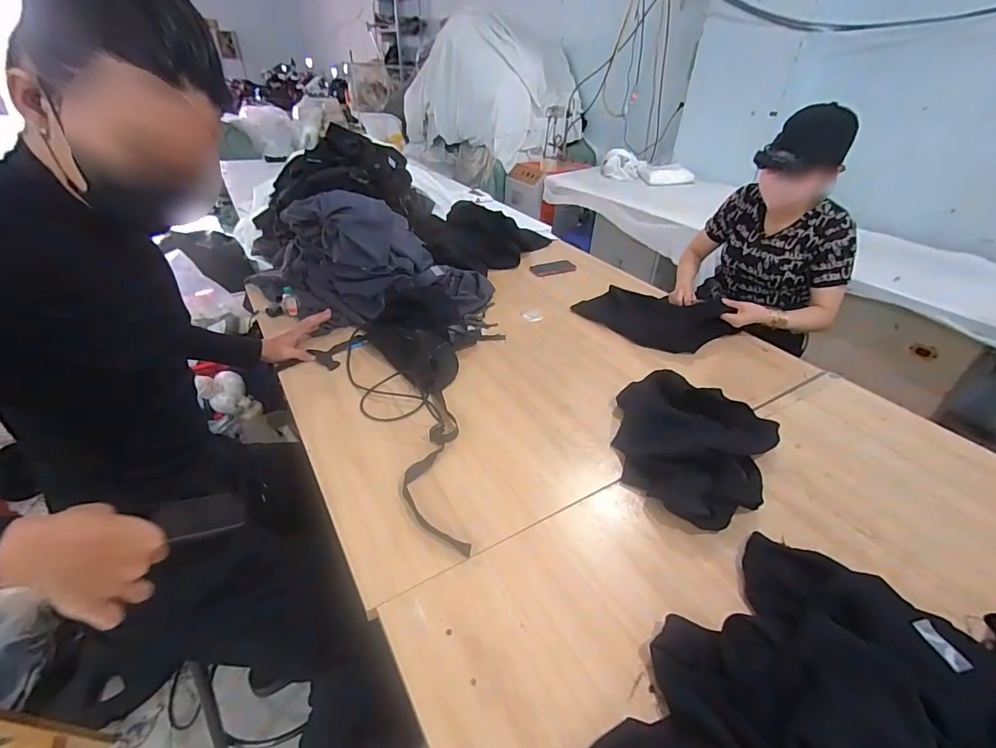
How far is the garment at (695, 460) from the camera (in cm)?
86.6
